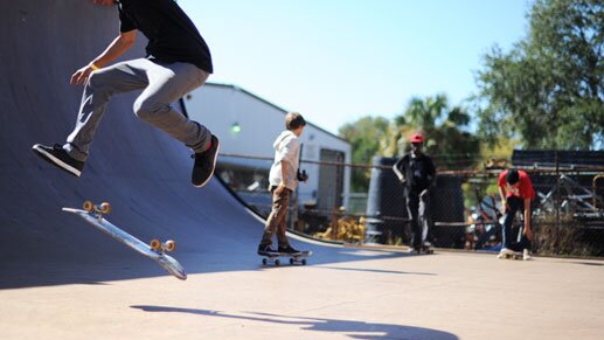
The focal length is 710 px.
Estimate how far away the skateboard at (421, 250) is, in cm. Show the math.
Edge pixels: (409, 250), (433, 250)
Real size ≈ 40.4 cm
Size in the image = 433 − 409 = 24 px
Depth = focal length × real size ÷ size in the image = 710 × 40.4 ÷ 24 = 1195.2 cm
